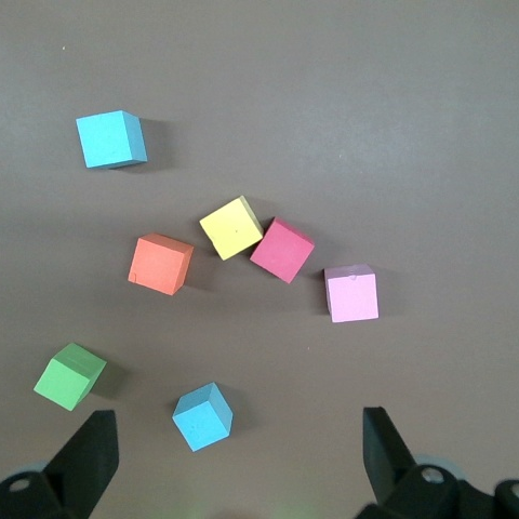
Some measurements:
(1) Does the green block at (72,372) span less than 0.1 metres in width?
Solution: Yep.
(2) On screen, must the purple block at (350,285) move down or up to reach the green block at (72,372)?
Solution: down
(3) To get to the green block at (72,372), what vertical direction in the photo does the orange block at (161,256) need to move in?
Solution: down
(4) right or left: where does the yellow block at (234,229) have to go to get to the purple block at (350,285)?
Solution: right
